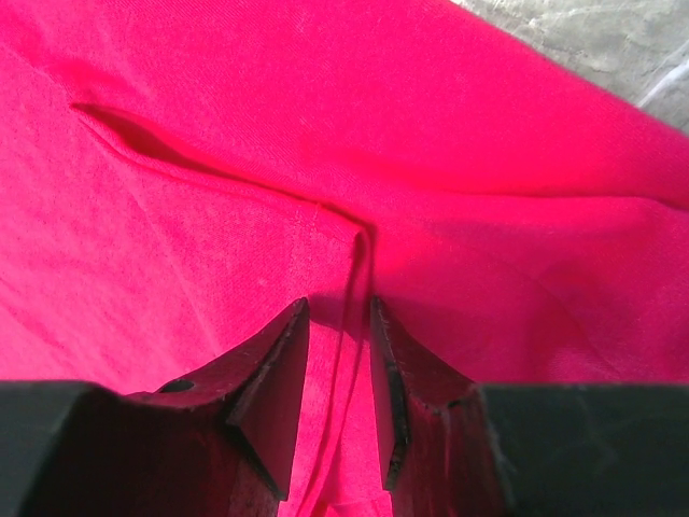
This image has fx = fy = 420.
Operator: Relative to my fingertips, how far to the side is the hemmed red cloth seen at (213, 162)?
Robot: left by 4.2 cm
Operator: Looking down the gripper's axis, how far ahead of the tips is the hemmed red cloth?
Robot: 3.5 cm
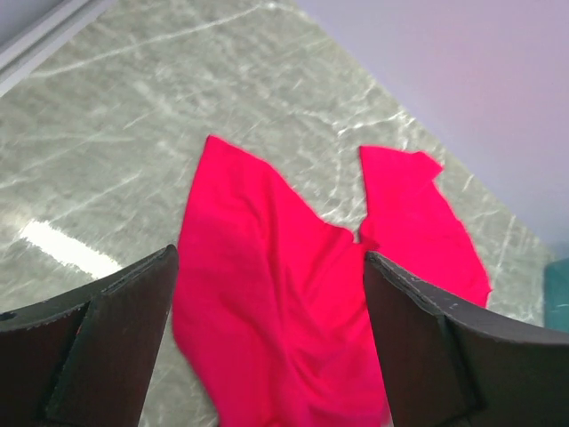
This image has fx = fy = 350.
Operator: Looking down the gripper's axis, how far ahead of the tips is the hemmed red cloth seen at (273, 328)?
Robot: 6.6 cm
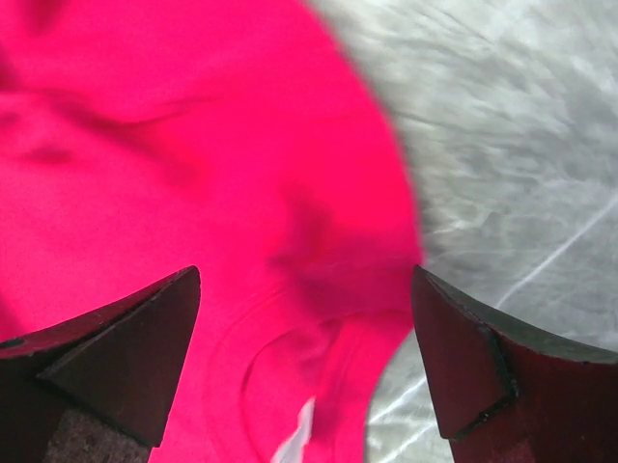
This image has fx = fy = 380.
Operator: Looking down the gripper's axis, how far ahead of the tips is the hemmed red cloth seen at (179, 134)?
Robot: 6.5 cm
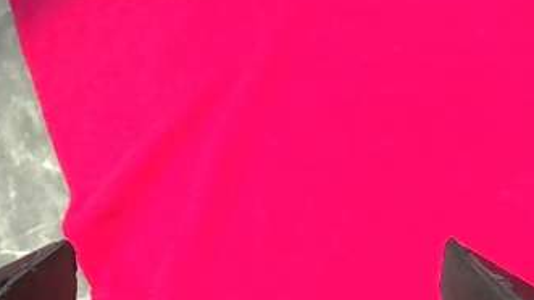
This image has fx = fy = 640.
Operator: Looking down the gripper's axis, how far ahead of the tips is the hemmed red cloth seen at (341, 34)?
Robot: 25.2 cm
